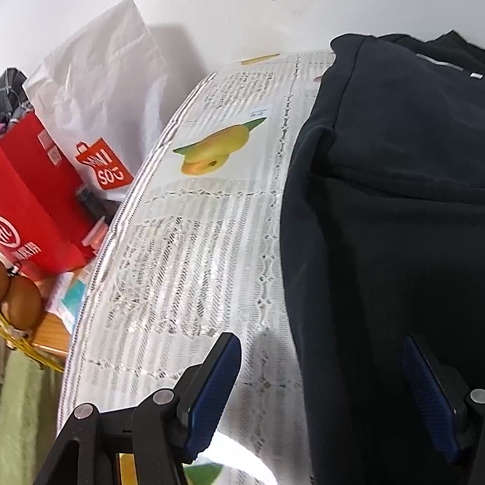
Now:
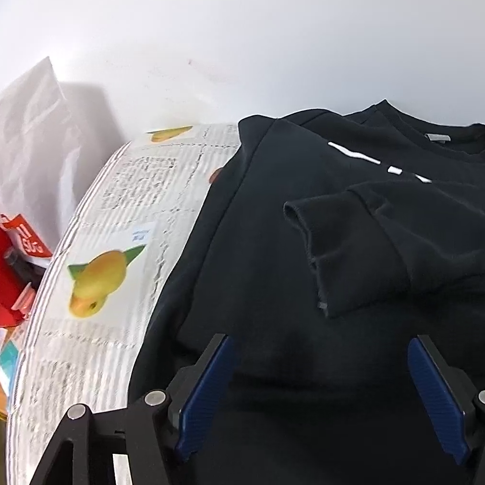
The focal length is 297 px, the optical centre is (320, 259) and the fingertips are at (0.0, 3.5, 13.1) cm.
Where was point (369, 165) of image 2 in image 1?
[453, 71]
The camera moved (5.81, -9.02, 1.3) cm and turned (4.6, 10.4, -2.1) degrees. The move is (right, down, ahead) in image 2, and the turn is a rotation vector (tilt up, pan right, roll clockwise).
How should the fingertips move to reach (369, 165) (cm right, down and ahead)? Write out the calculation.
Same point in image 1: (453, 71)
Lens distortion: too large to triangulate
Estimated depth ≈ 27.9 cm
Right of the camera ≈ 4.7 cm
Down from the camera ≈ -9.2 cm
Offset = (right, down, depth) − fingertips = (4.7, -9.2, 27.9) − (0.0, 3.5, 13.1) = (4.7, -12.7, 14.8) cm
Is that point where the fingertips would close? no
